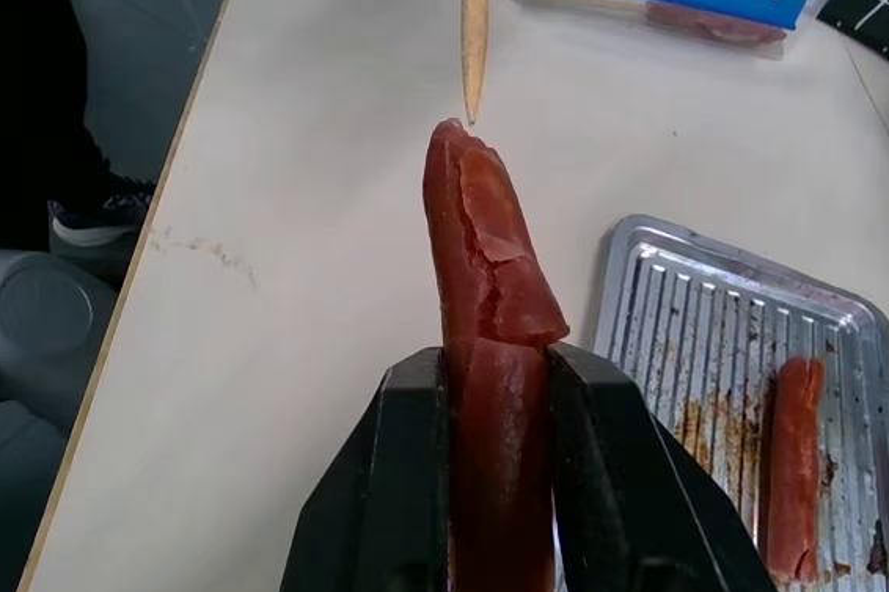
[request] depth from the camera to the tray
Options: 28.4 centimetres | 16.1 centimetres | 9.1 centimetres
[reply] 28.4 centimetres
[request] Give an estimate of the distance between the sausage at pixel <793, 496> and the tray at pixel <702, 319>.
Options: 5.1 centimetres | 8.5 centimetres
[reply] 8.5 centimetres
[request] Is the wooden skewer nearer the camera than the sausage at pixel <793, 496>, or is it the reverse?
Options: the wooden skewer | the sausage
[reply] the wooden skewer
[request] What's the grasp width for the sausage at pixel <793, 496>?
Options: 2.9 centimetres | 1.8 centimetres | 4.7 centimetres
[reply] 1.8 centimetres
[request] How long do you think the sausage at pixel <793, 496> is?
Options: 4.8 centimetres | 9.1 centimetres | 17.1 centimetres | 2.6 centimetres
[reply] 9.1 centimetres
